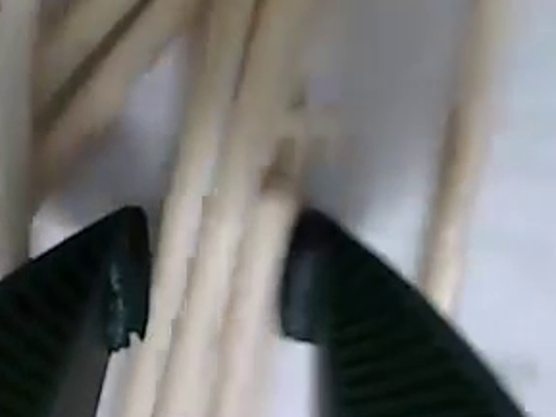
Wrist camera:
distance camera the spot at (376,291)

Looks like 11cm.

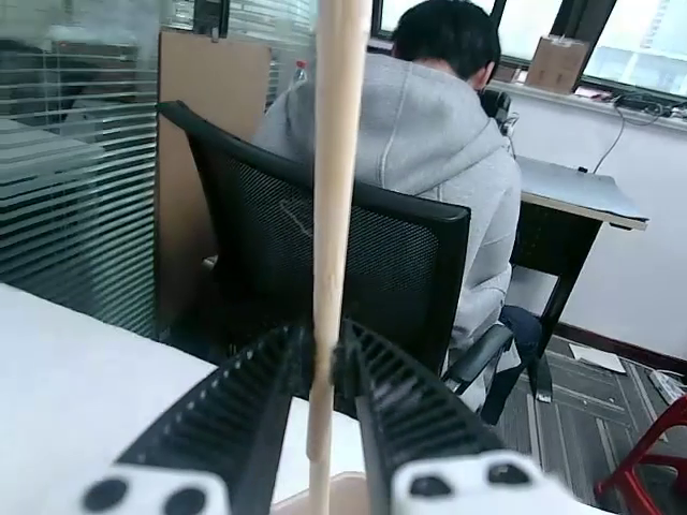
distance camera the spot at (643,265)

Looks like 172cm.

